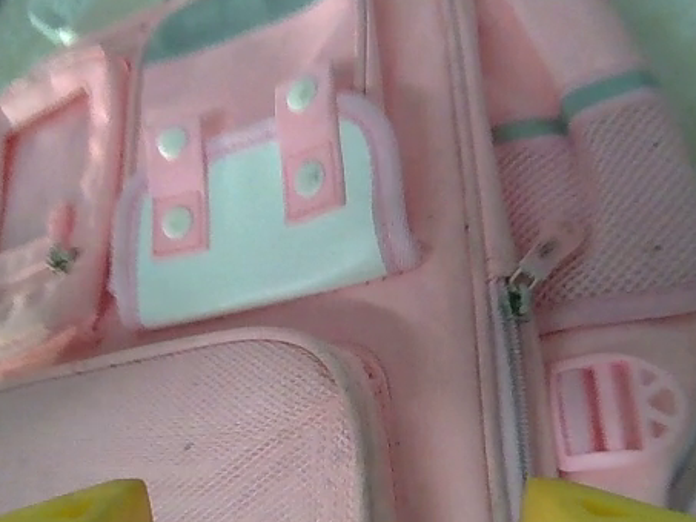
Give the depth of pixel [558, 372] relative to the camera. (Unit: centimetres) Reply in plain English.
18.4 cm.

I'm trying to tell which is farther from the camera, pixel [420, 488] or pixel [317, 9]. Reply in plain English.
Pixel [317, 9] lies farther out.

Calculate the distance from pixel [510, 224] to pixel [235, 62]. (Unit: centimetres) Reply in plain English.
13.8 cm

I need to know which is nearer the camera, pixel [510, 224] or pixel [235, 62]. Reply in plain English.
Pixel [510, 224], it seems.

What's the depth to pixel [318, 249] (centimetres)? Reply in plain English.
Pixel [318, 249] sits about 20.0 cm away.

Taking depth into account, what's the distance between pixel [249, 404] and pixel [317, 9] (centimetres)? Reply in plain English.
Around 16.2 cm.

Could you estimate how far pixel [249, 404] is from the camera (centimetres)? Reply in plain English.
About 17.7 cm from the camera.

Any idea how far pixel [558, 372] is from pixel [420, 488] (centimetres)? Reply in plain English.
My estimate is 5.6 cm.

